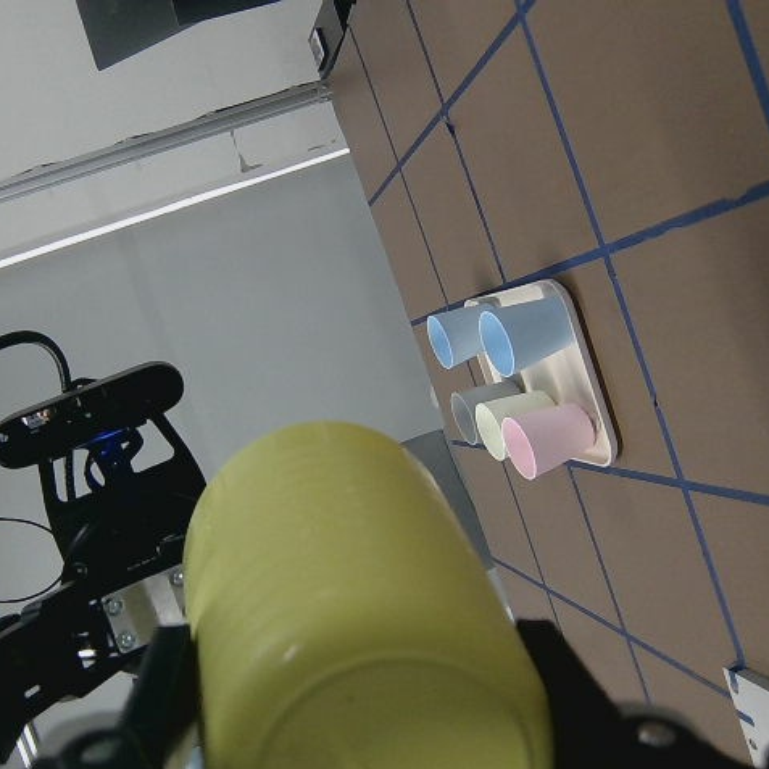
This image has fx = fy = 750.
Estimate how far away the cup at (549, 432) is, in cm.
86.8
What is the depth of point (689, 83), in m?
0.536
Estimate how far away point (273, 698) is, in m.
0.110
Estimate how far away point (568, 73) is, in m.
0.670
